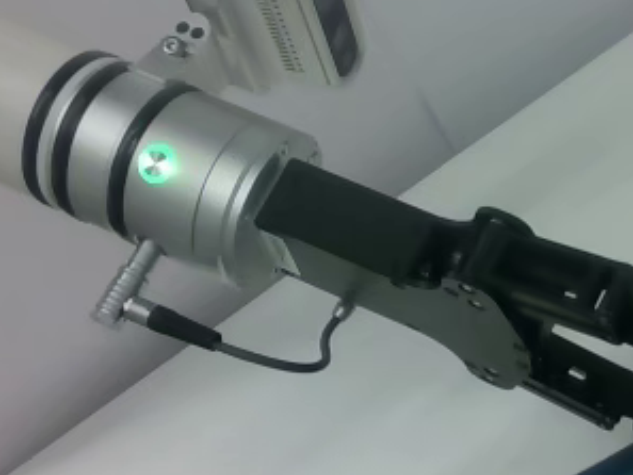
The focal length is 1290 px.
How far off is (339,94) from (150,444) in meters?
0.28

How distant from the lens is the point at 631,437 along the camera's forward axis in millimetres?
461

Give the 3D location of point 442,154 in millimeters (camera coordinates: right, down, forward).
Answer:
(87, -58, 893)

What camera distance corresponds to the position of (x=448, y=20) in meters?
0.87

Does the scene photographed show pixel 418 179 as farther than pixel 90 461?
Yes

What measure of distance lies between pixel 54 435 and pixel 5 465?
3.3 cm

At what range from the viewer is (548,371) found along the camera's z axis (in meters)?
0.42

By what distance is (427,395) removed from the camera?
0.58 m

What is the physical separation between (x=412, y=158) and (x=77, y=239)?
23.0 cm

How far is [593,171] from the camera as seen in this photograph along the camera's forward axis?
68.3 cm

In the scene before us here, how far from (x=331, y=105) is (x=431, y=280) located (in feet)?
1.56

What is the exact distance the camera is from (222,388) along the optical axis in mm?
728

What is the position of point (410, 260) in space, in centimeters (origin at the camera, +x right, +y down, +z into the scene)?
(2.9, 0.7, 39.7)

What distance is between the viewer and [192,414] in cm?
71.9

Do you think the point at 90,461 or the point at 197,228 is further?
the point at 90,461

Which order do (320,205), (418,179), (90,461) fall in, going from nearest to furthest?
(320,205) → (90,461) → (418,179)

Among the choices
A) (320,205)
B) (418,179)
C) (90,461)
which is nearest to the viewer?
(320,205)

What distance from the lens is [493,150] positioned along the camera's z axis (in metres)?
0.80

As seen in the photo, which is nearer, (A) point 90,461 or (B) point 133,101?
(B) point 133,101

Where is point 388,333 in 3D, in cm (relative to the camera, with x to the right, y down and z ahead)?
(3.7, 4.9, 65.9)

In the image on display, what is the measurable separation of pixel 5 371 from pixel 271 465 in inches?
10.44

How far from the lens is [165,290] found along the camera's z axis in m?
0.84

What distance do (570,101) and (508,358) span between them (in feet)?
1.36
